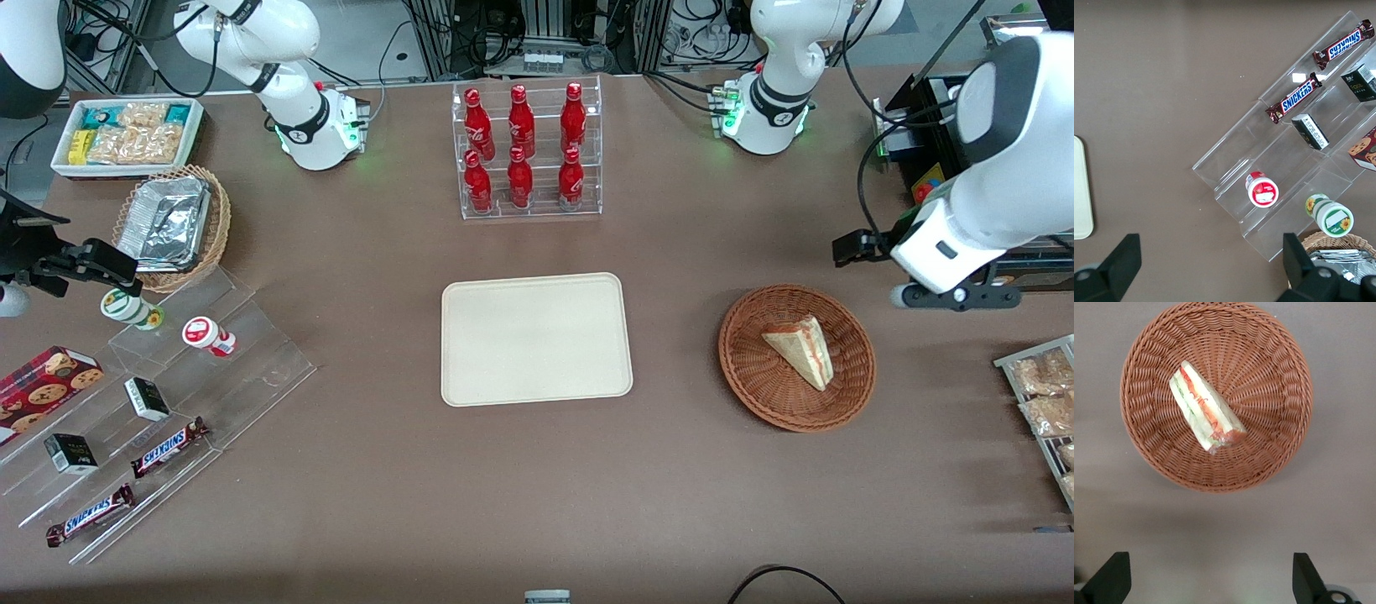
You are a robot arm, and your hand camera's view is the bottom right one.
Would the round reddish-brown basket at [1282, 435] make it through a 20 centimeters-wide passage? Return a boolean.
false
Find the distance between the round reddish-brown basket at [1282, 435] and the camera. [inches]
18.3 inches
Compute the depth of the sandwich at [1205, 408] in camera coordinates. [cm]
38.1 centimeters
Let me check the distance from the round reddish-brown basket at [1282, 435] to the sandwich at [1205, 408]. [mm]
150 millimeters
